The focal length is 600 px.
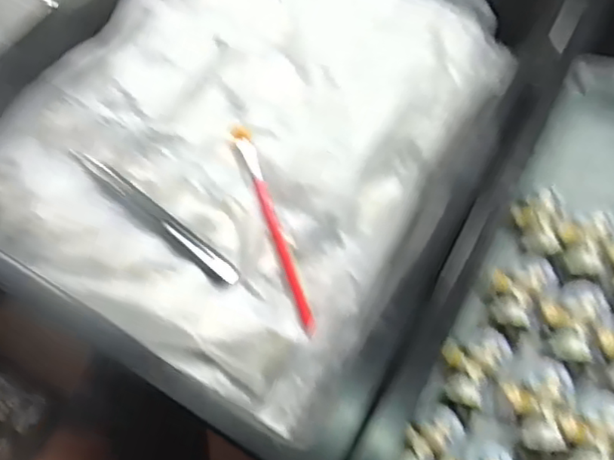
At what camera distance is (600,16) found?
498 mm

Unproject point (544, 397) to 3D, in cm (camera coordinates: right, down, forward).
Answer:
(13.5, 10.1, 40.0)

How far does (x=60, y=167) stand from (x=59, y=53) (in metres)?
0.082

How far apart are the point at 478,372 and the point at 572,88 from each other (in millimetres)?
273

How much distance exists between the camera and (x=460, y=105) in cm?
48.3

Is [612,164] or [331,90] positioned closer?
[331,90]

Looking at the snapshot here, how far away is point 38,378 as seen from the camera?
2.797ft

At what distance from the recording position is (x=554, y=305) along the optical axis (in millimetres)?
432

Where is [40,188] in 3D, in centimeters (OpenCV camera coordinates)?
(-18.4, -3.0, 38.9)

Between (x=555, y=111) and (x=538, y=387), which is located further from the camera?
(x=555, y=111)

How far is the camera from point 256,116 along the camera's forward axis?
0.444m

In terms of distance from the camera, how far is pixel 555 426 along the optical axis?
0.396 meters

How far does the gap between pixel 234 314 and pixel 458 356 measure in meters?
0.139

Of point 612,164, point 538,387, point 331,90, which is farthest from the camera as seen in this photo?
point 612,164

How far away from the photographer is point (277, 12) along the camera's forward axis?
52.8 centimetres

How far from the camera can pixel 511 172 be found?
41.5 centimetres

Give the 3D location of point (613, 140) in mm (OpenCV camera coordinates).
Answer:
(227, -67, 545)

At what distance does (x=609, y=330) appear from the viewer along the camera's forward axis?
43.3 cm

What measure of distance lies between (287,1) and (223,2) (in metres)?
0.055

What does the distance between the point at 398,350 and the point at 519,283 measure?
0.154 m

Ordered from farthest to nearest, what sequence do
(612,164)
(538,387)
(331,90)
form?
(612,164), (331,90), (538,387)

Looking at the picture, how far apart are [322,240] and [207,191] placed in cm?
8.6

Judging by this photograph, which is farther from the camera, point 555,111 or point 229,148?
point 555,111
